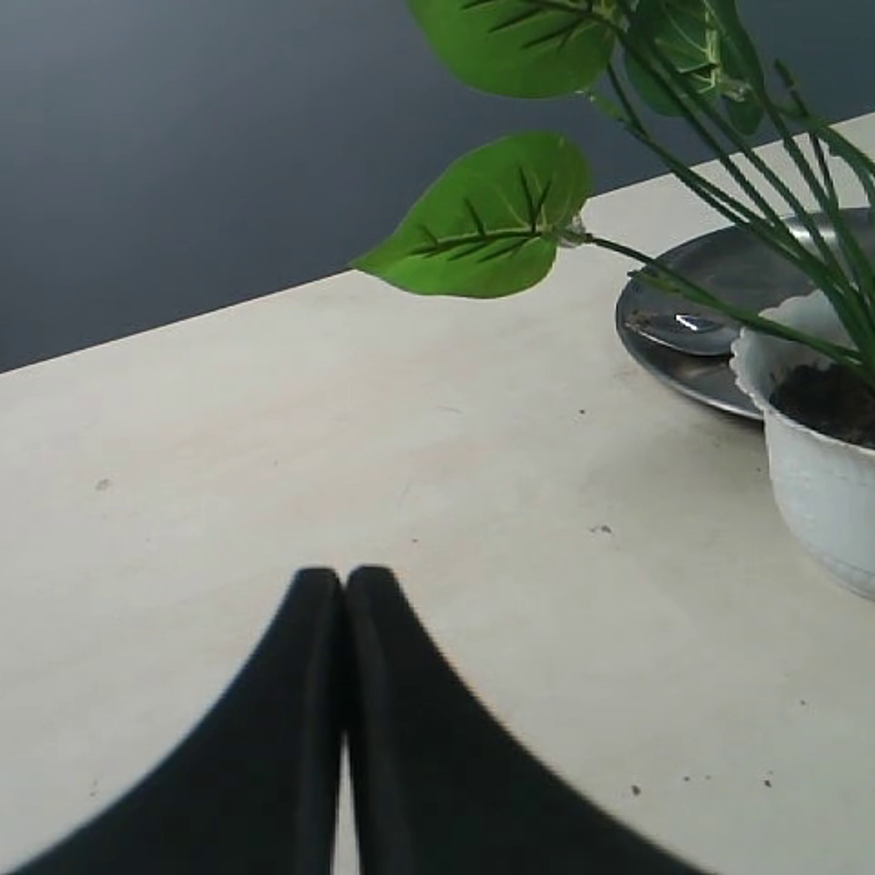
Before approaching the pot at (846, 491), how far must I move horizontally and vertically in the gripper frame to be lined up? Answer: 19 cm to the right and 8 cm down
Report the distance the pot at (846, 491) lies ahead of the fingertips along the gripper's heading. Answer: 20 cm
